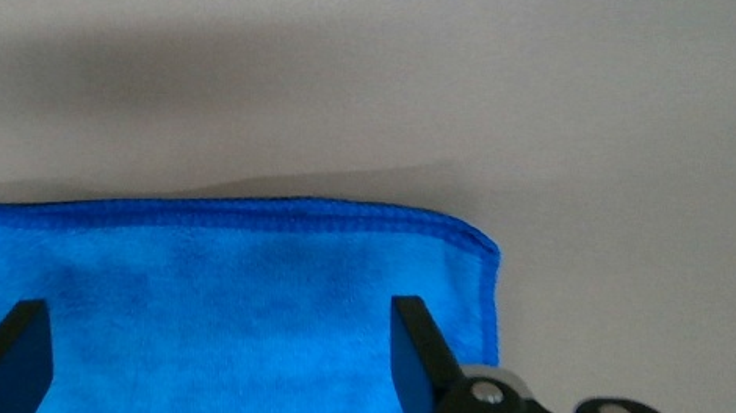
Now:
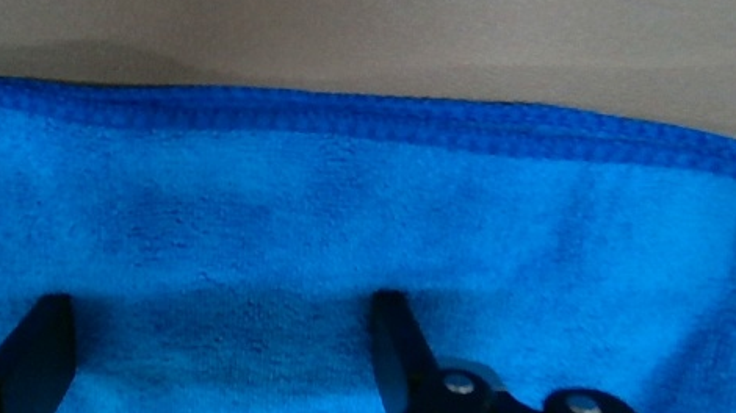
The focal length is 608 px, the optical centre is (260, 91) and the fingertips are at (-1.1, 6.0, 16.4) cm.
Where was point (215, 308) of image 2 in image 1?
[119, 343]
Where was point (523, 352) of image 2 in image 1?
[328, 361]
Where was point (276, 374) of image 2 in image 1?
[165, 387]
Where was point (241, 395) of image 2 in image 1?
[144, 403]
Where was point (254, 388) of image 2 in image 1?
[151, 398]
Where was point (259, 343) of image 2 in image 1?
[150, 365]
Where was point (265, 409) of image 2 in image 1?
[160, 412]
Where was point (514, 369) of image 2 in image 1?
[325, 374]
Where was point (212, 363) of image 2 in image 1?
[122, 382]
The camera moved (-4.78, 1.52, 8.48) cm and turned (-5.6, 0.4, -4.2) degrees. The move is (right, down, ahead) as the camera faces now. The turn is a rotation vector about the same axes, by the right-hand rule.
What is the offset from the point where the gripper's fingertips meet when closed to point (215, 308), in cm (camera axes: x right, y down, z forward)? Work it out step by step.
Match in image 1: (119, 343)
Lens distortion: small
Without the rotation = (119, 343) rotated by (5.6, -0.4, 4.2) degrees = (104, 266)
Shift in x = 104 - 215 = -111 px
Pixels from centre = 104 - 260 = -156 px
Depth = (focal length · move right - pixels from centre · move ahead) / shift = (608 · (-4.78) - (-156) · 8.48) / (-111) = (-2906.24 - (-1322.88)) / (-111) = -1583.36 / (-111) = 14.3 cm
Right of the camera = (x - centre x) · depth / focal length = (215 - 260) · 14.3 / 608 = -1.1 cm
Down from the camera = (y - centre y) · depth / focal length = (308 - 91) · 14.3 / 608 = 5.1 cm
From the fingertips = (right, down, depth) - fingertips = (-1.1, 5.1, 14.3) - (-1.1, 6.0, 16.4) = (0.0, -0.9, -2.1) cm
Between the fingers? maybe
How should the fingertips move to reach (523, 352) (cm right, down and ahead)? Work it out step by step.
Match in image 1: (328, 361)
Lens distortion: small
Without the rotation = (328, 361) rotated by (5.6, -0.4, 4.2) degrees = (304, 296)
Shift in x = 304 - 523 = -219 px
Pixels from centre = 304 - 260 = 44 px
Depth = (focal length · move right - pixels from centre · move ahead) / shift = (608 · (-4.78) - 44 · 8.48) / (-219) = (-2906.24 - 373.12) / (-219) = -3279.36 / (-219) = 15.0 cm
Right of the camera = (x - centre x) · depth / focal length = (523 - 260) · 15.0 / 608 = 6.5 cm
Down from the camera = (y - centre y) · depth / focal length = (352 - 91) · 15.0 / 608 = 6.4 cm
From the fingertips = (right, down, depth) - fingertips = (6.5, 6.4, 15.0) - (-1.1, 6.0, 16.4) = (7.6, 0.4, -1.4) cm
Between the fingers? no
